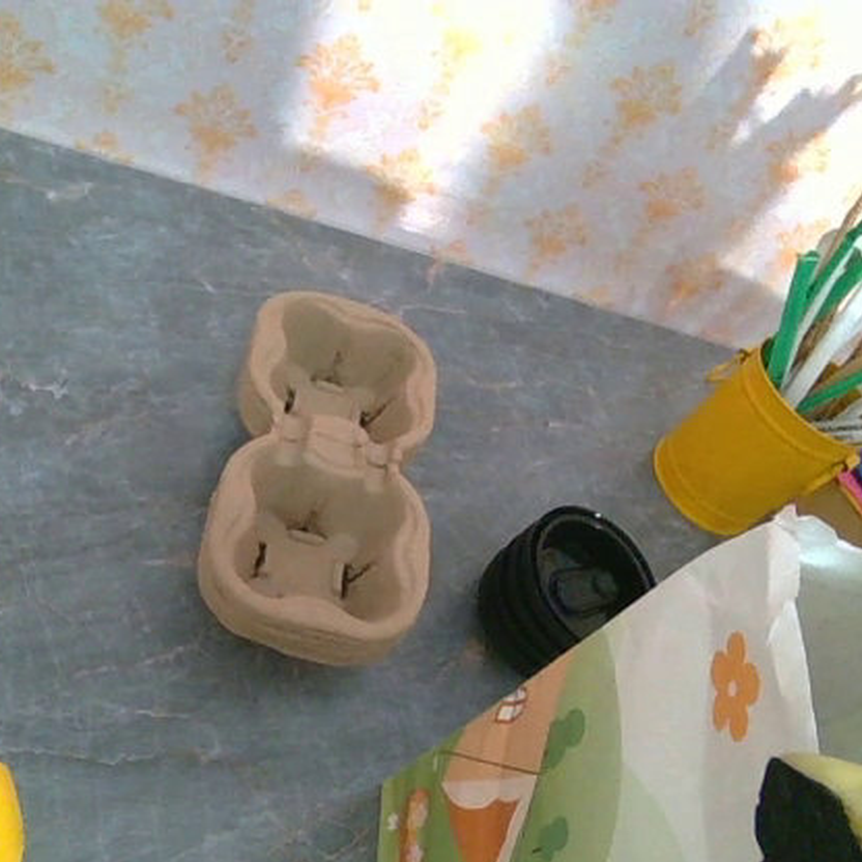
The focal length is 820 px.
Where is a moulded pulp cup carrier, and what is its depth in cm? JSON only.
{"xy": [320, 485], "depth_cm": 41.3}
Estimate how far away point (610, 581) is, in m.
0.461
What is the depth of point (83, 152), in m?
0.569
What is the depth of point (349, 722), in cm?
41.2
